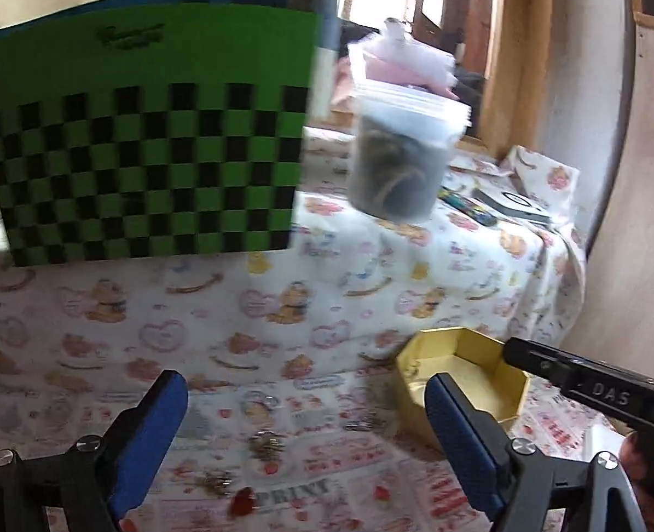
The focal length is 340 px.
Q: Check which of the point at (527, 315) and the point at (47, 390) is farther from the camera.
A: point at (527, 315)
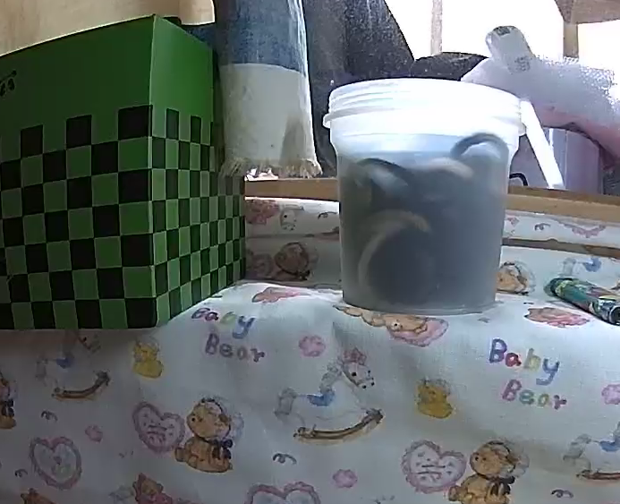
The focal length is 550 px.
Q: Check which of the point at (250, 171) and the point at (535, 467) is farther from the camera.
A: point at (250, 171)
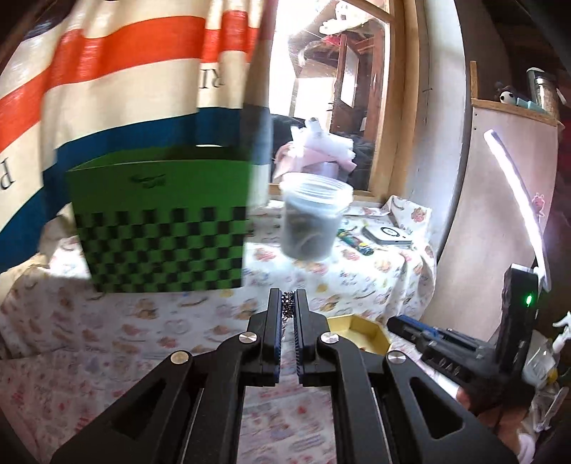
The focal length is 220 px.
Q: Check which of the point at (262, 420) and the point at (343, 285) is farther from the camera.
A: point at (343, 285)
